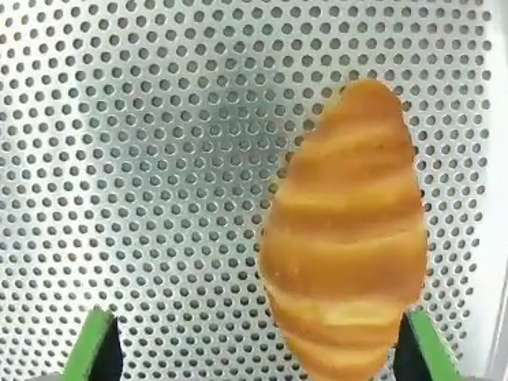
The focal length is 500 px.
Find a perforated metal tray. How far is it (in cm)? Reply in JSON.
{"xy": [63, 118], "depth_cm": 20.6}
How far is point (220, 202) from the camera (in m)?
0.221
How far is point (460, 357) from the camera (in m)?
0.253
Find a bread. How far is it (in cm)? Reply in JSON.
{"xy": [343, 247], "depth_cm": 18.2}
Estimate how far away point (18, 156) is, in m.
0.213
